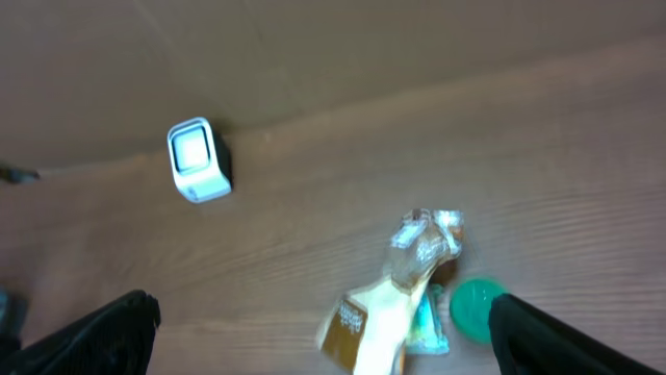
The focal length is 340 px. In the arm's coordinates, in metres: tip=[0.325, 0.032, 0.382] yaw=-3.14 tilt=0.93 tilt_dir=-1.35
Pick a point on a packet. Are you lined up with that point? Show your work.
Packet: pixel (364, 328)
Spot straight below the gripper: (412, 348)
Error right in the picture: about -0.044 m
Error up in the picture: about 0.017 m
Picture right, in the arm's axes = (cos(yaw), sin(yaw)) = (cos(-3.14), sin(-3.14)) = (-1.000, -0.002)
Picture up, in the arm's axes = (-sin(yaw), cos(yaw)) = (0.002, -1.000)
Move = error right * picture right + error up * picture up = -0.044 * (-1.000, -0.002) + 0.017 * (0.002, -1.000) = (0.044, -0.017) m
New position = tip + move = (0.325, 0.032) + (0.044, -0.017) = (0.369, 0.015) m
Length of the move = sqrt(0.044^2 + (-0.017)^2) = 0.047 m
Lined up (within 0.02 m)? 0.047 >= 0.02, so no
